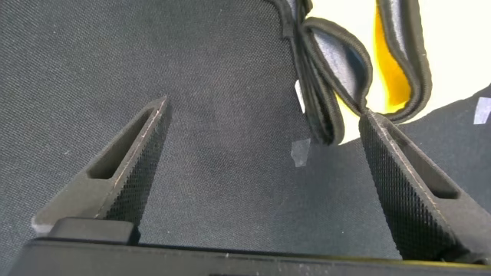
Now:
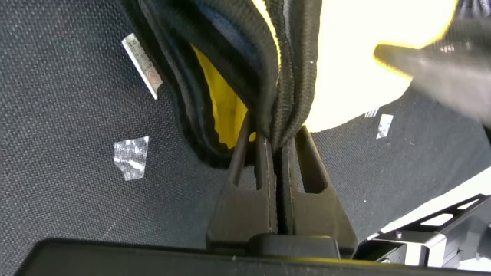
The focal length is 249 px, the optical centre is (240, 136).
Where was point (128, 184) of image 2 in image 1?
[297, 169]
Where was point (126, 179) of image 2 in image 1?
[296, 165]
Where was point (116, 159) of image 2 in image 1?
[292, 152]
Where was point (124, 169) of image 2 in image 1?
[296, 159]
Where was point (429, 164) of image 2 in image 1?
out of view
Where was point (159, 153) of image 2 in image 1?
[315, 149]
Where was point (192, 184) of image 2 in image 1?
[334, 172]
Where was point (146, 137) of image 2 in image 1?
[309, 139]
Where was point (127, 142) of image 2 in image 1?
[299, 142]
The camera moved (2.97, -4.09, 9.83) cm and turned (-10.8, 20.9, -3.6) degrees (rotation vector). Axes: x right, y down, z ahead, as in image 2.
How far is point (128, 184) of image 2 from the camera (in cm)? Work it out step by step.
Same point in image 1: (297, 169)
Lens distortion: small
Corrected for the turn = (297, 169) rotated by (10.8, -20.9, 3.6) degrees = (204, 122)
Parallax in x = 204 - 128 = 76 px
Pixels from centre = 204 - 240 = -36 px
Depth = (focal length × move right - pixels from centre × move ahead) / parallax = (249 × 2.97 - (-36) × 9.83) / 76 = (739.53 - (-353.88)) / 76 = 1093.41 / 76 = 14.4 cm
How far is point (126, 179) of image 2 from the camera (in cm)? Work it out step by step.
Same point in image 1: (296, 165)
Lens distortion: small
Corrected for the turn = (296, 165) rotated by (10.8, -20.9, 3.6) degrees = (203, 118)
Parallax in x = 203 - 126 = 77 px
Pixels from centre = 203 - 240 = -37 px
Depth = (focal length × move right - pixels from centre × move ahead) / parallax = (249 × 2.97 - (-37) × 9.83) / 77 = (739.53 - (-363.71)) / 77 = 1103.24 / 77 = 14.3 cm
